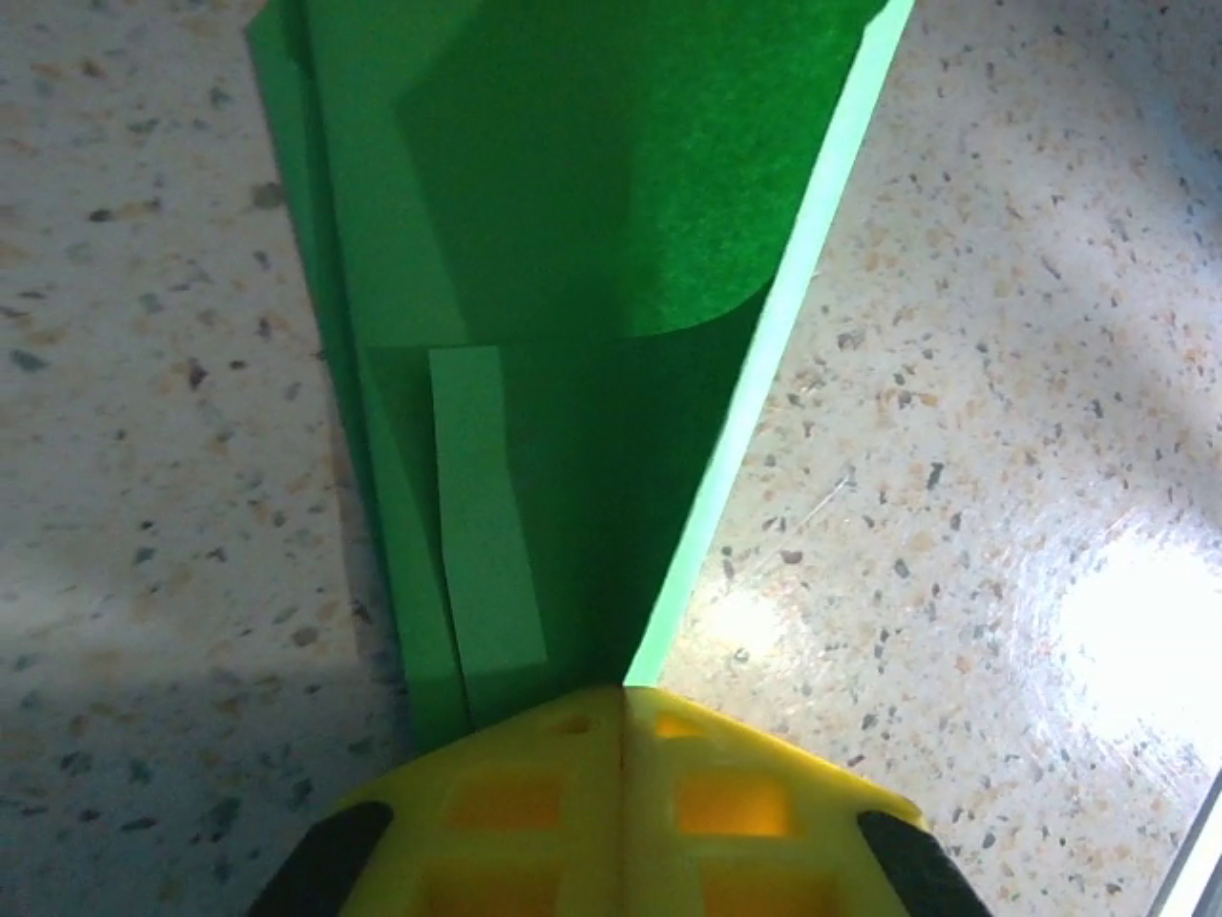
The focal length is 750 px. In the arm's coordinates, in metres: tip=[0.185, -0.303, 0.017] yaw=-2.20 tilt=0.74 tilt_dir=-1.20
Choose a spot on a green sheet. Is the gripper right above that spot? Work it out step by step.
Green sheet: at (562, 205)
Where the gripper would land: (598, 719)
Gap right in the picture ≈ -0.008 m
Gap up in the picture ≈ 0.069 m
Picture right, in the arm's axes = (cos(yaw), sin(yaw)) = (cos(-2.20), sin(-2.20)) = (-0.589, -0.808)
Picture up, in the arm's axes = (-sin(yaw), cos(yaw)) = (0.808, -0.589)
Move = gap right × picture right + gap up × picture up = -0.008 × (-0.589, -0.808) + 0.069 × (0.808, -0.589) = (0.060, -0.034) m
Goal = tip + move = (0.185, -0.303) + (0.060, -0.034) = (0.245, -0.337) m
Length of the move = √(0.060² + (-0.034)²) = 0.069 m
Lined up (within 0.02 m)? 0.069 ≥ 0.02, so no
